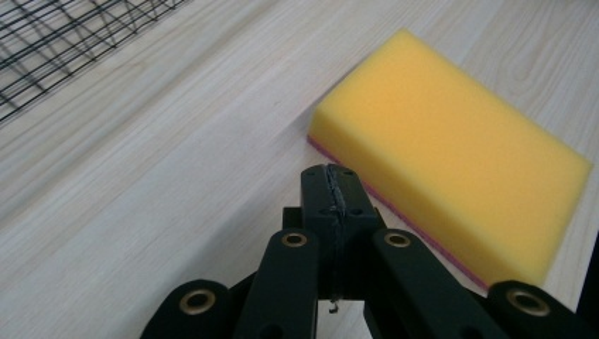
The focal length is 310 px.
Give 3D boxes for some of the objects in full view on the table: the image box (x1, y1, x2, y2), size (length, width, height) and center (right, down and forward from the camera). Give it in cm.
1. yellow sponge: [308, 30, 591, 287], [10.7, 7.0, 3.1], [6.5, -0.7, 14.4] cm

